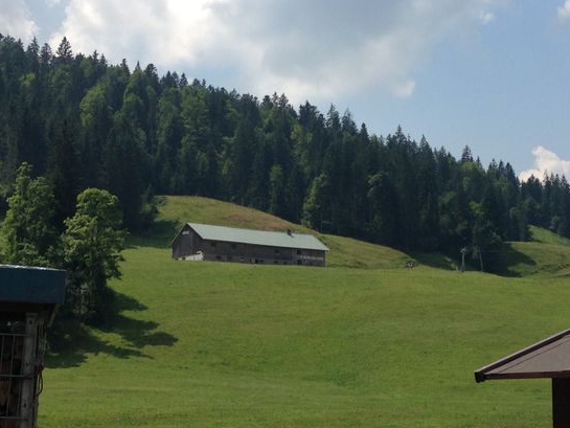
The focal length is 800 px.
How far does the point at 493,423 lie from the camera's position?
33.3 m

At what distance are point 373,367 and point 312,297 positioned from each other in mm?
24504

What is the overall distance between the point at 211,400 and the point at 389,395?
37.1ft

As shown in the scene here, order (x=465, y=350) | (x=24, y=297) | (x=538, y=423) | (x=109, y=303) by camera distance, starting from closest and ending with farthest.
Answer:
(x=24, y=297)
(x=538, y=423)
(x=465, y=350)
(x=109, y=303)

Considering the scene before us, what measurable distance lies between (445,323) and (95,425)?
40985mm

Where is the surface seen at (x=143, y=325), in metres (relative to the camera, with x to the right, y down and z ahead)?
(-11.93, 9.46, 67.97)

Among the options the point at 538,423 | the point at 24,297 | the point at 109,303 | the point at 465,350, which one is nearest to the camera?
the point at 24,297

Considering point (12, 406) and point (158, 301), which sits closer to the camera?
point (12, 406)

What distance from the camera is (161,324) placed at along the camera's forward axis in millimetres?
68458

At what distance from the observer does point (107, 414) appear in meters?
33.5

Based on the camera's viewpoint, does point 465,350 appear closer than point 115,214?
Yes

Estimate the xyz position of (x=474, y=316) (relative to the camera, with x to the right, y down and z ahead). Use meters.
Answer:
(16.20, 8.77, 68.67)

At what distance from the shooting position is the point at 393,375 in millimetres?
52581

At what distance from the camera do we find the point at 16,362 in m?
11.0

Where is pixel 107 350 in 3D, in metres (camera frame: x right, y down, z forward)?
(-13.57, 10.38, 61.42)

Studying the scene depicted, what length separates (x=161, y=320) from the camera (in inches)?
2744

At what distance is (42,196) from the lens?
240 feet

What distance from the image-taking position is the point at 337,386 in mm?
51138

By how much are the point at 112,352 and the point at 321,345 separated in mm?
15985

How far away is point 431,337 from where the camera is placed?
62.0m

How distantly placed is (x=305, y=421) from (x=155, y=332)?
3486cm

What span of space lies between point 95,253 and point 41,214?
7295 mm

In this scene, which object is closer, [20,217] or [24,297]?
[24,297]
